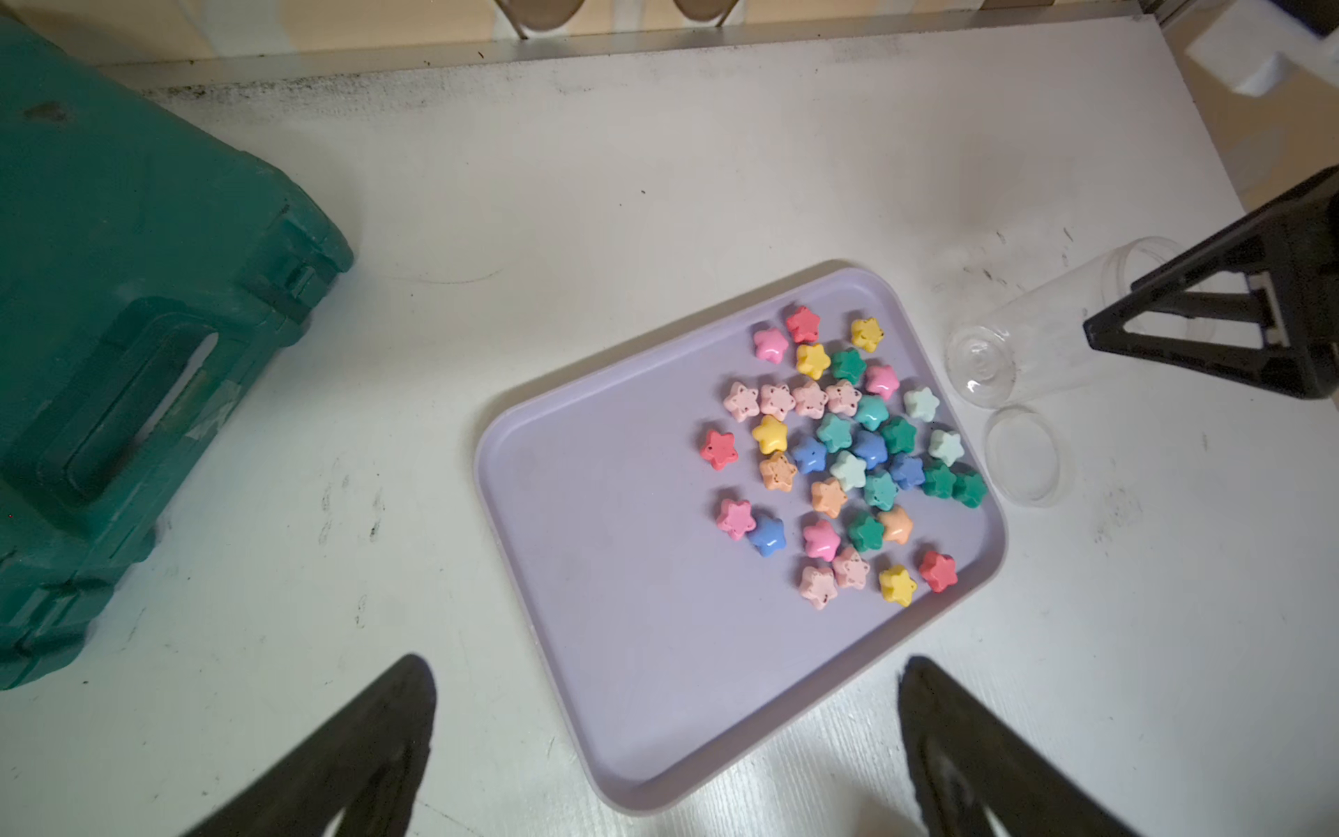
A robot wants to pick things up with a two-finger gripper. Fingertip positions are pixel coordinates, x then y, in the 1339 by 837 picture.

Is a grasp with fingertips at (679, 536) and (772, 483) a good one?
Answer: No

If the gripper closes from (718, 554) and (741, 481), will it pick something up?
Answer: Yes

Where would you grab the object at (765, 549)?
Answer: [[704, 522], [794, 531]]

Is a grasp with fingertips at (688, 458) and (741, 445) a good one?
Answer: Yes

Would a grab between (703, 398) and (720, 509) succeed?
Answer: No

